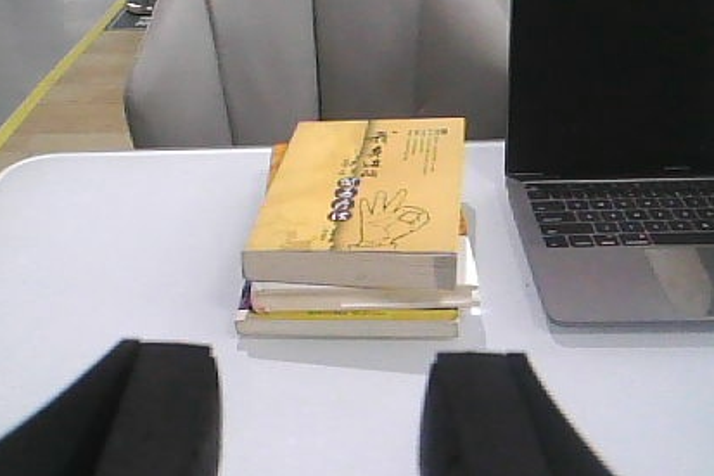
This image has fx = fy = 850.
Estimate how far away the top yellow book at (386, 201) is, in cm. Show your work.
Real span ≈ 14.3 cm
Opposite edges: (265, 198), (458, 203)
Span in the image = √((458 − 265)² + (203 − 198)²) = 193 px
Distance from the camera = focal length × real span / span in the image = 850 × 14.3 / 193 = 63.0 cm
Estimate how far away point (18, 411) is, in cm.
53.8
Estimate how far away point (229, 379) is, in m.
0.556
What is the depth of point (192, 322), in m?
0.609
